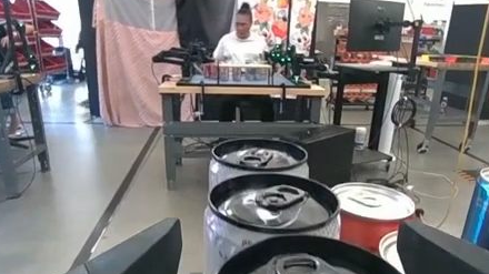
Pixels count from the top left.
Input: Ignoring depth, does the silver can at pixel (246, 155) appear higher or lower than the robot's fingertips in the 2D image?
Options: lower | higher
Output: higher
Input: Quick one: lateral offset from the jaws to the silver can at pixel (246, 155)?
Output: Left 0.7 in
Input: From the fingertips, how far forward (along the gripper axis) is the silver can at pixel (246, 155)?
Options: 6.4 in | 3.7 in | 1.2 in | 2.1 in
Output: 3.7 in
